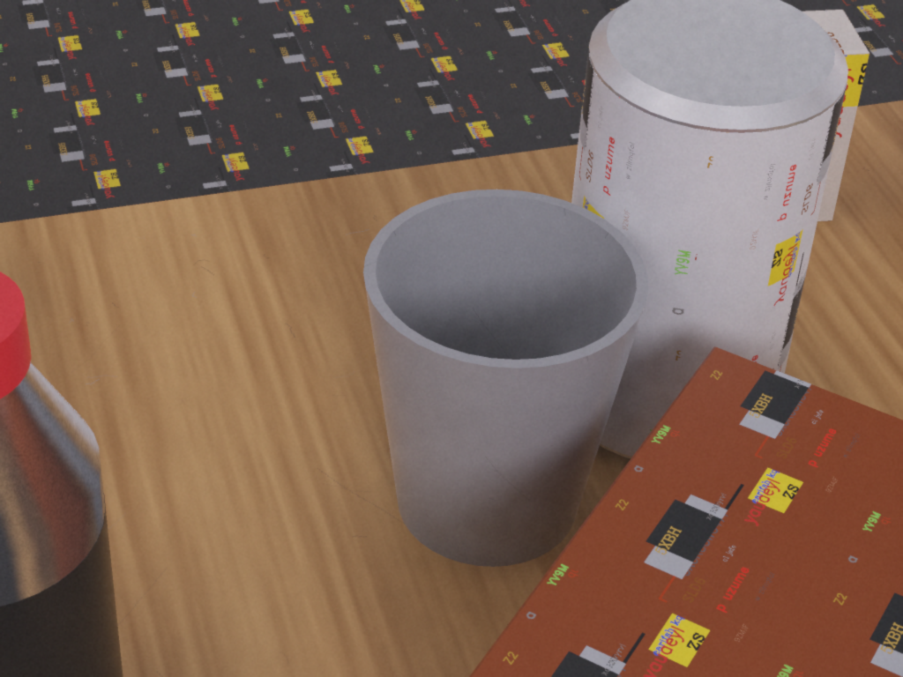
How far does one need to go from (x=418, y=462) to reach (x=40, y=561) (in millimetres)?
131

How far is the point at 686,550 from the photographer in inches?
16.49

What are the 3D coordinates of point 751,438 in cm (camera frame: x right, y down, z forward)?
(7.1, 2.4, 44.8)

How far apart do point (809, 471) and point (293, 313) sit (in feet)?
0.65

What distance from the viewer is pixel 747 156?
1.517ft

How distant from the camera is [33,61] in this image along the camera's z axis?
235.7 cm

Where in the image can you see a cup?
[492,419]

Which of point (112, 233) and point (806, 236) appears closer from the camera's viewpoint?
point (806, 236)

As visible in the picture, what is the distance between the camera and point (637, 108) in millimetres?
463

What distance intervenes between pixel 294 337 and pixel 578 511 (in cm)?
10.8

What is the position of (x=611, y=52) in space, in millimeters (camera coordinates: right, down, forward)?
(40, -72, 473)

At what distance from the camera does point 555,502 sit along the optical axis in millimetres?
492

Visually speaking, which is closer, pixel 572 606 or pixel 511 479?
pixel 572 606

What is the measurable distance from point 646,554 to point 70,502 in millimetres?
127

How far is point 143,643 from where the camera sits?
478mm

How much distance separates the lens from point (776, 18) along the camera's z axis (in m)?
0.49

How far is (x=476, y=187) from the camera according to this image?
635 millimetres

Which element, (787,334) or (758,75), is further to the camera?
(787,334)
